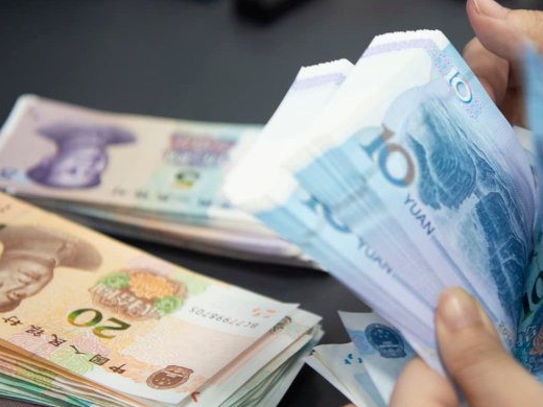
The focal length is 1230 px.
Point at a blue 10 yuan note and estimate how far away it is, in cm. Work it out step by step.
Location: (427, 172)
Opposite edges: (364, 53), (512, 341)
Span in the image = sqrt((512 - 364)^2 + (341 - 53)^2) = 324 px
Real span: about 11.0 cm
Distance = focal length * real span / span in the image = 1230 * 11.0 / 324 = 41.8 cm
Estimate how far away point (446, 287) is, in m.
0.401
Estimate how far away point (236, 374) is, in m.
0.452
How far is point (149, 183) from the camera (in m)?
0.570
